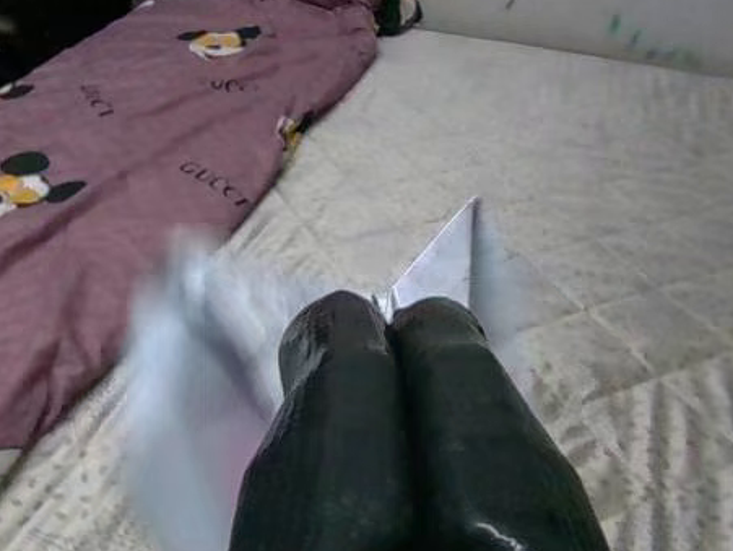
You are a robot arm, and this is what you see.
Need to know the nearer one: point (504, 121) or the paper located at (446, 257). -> The nearer one is the paper located at (446, 257).
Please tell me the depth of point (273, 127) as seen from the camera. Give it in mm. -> Estimated at 873 millimeters.
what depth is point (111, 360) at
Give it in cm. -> Roughly 56.5 centimeters from the viewpoint.
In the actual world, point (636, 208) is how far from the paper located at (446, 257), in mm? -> I'd say 763 millimeters.
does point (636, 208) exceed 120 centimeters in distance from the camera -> nope
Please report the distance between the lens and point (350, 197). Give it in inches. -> 31.5 inches from the camera.
